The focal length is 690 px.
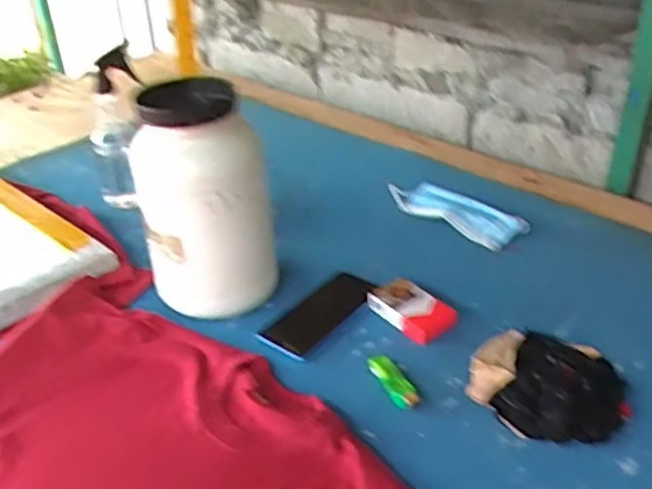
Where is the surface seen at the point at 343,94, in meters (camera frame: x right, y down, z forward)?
(0.040, -0.352, 1.628)

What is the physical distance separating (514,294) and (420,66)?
72.8 cm

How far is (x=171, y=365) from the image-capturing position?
775mm

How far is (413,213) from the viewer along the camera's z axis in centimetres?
106.1

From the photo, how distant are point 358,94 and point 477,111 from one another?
31.5 cm

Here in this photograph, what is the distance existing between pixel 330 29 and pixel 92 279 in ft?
3.100

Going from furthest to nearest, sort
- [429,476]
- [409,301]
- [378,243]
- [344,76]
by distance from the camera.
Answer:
1. [344,76]
2. [378,243]
3. [409,301]
4. [429,476]

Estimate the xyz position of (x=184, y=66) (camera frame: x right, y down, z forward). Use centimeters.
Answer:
(-16.7, -21.0, 81.7)

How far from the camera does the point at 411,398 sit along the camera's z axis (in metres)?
0.731

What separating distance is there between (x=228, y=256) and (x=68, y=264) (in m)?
0.244

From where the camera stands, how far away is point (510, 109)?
4.408ft

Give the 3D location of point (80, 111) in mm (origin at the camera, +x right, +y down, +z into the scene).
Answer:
(-535, -289, 1504)

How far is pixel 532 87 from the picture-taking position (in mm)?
1301

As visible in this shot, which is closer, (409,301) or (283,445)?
(283,445)

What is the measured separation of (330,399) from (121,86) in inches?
23.52

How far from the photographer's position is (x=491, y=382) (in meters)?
0.739

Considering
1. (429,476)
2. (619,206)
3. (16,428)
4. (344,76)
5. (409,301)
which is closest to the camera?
(429,476)

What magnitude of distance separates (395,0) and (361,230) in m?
0.691

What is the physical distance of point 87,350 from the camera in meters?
0.804

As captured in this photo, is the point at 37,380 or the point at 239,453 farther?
the point at 37,380

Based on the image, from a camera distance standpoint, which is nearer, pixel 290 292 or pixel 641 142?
pixel 290 292

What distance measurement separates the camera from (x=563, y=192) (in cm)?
113.4

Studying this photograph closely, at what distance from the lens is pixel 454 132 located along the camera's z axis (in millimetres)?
1451
